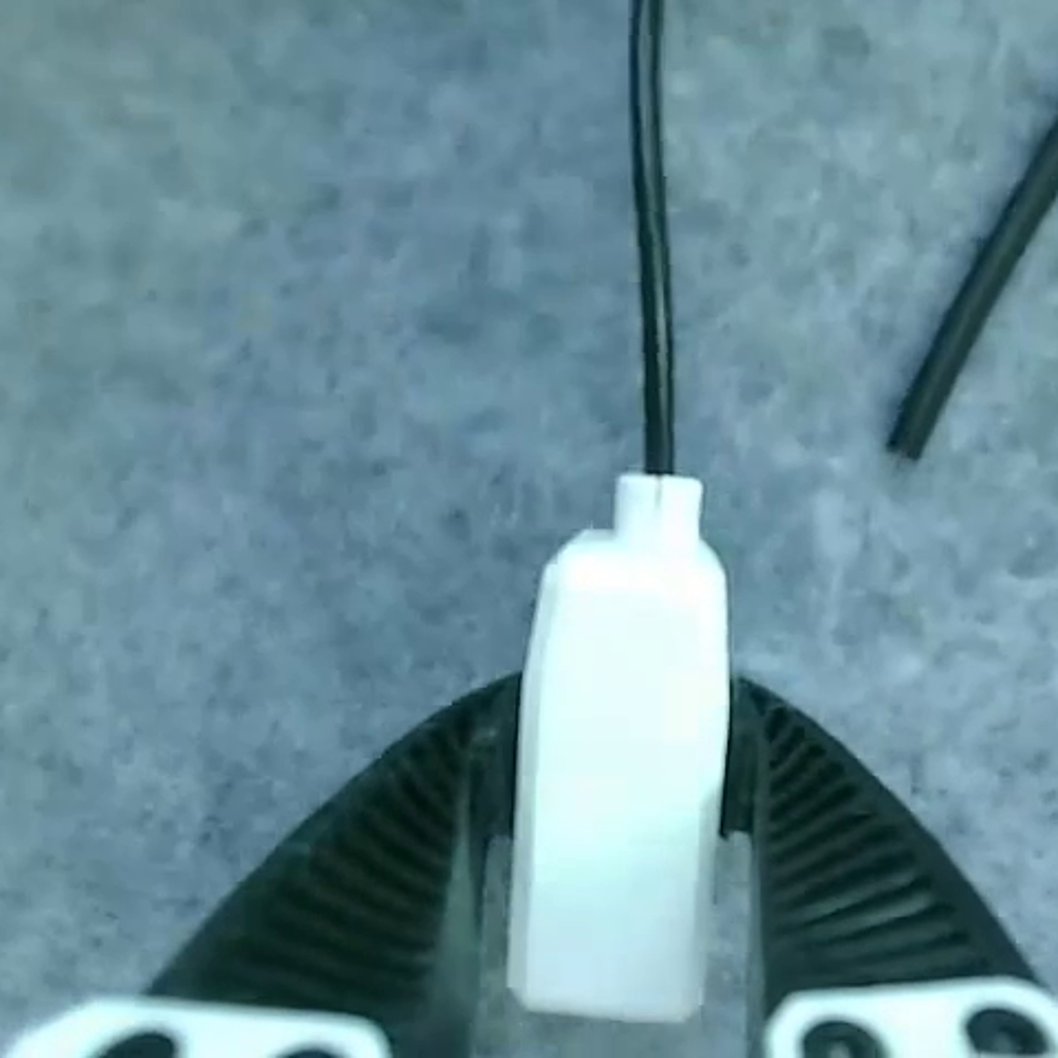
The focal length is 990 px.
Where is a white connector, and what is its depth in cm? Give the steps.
Pixel: (620, 838)
Opposite edges: (607, 1018), (637, 474)
Size in the image = √((637 − 607)² + (1018 − 474)²) = 545 px
Actual size ≈ 5.9 cm
Depth = focal length × actual size / size in the image = 990 × 5.9 / 545 = 10.7 cm
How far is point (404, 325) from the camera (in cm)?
12.7
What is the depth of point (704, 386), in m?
0.122
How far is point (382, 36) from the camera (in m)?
0.126
